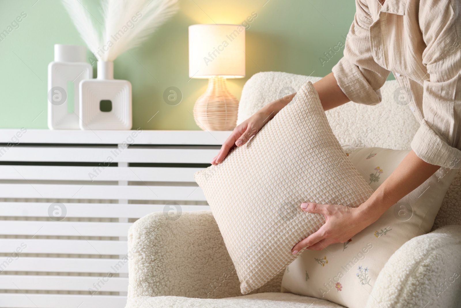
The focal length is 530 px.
### how long is the thing, the table lamp located at column 216, row 67
(in meters)
At full length, the table lamp located at column 216, row 67 measures close to 0.37m.

### Would the table lamp located at column 216, row 67 go between two walls 0.08m apart?
no

### the white ceramic bottle located at column 66, row 85, width
(in meters)
The white ceramic bottle located at column 66, row 85 measures 0.17m across.

